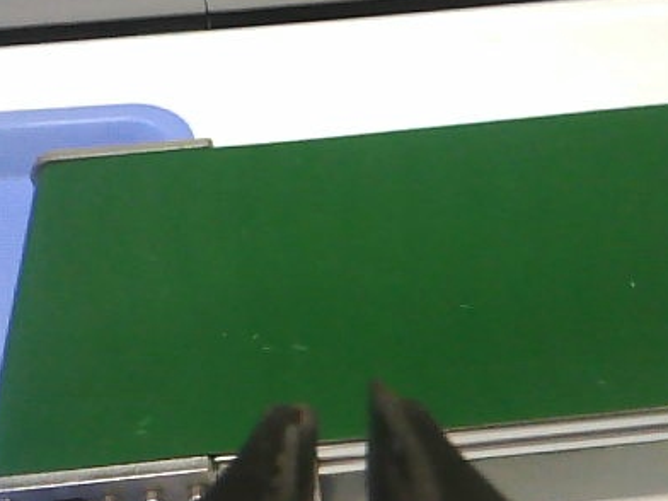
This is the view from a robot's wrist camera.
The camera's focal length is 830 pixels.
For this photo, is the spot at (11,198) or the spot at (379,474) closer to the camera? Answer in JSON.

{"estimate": "spot at (379,474)"}

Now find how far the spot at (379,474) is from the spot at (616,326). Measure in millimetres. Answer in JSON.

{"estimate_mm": 209}

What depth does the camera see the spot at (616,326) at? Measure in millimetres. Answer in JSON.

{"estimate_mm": 301}

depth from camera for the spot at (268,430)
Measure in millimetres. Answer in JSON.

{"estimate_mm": 108}

